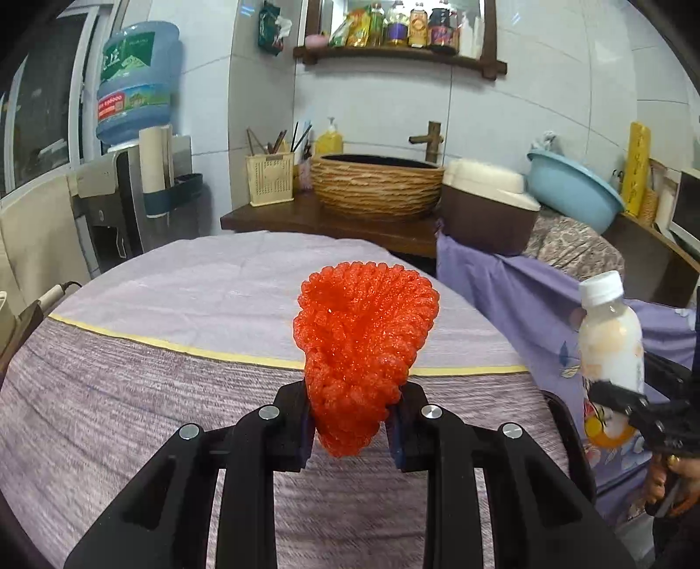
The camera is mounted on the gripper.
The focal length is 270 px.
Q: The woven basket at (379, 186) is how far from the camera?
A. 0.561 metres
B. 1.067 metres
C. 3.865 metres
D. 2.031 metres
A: A
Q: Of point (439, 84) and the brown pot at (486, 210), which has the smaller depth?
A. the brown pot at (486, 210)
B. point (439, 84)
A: A
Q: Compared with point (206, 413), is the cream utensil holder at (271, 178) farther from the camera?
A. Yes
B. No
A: A
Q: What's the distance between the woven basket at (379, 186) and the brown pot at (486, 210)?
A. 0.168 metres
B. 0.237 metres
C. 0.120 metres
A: B
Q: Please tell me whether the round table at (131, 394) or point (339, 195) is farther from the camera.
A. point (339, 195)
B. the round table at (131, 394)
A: A
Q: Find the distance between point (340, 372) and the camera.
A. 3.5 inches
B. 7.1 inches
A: A
